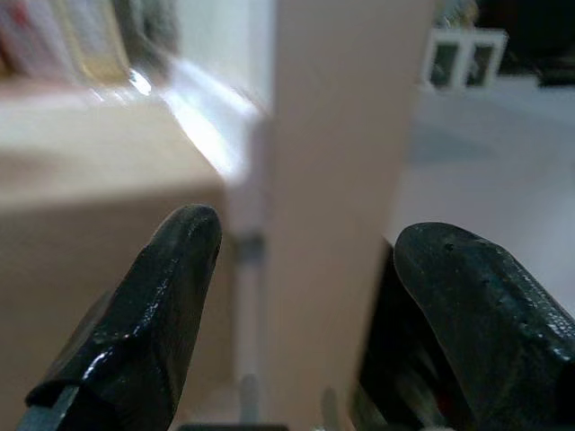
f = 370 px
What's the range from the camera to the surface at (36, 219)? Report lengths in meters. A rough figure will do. about 0.16 m
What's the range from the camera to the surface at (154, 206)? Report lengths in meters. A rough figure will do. about 0.18 m
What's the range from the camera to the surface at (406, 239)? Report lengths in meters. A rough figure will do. about 0.10 m
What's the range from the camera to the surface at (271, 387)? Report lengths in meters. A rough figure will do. about 0.30 m
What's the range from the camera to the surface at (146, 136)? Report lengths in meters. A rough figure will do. about 0.23 m
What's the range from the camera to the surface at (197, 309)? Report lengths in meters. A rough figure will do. about 0.08 m
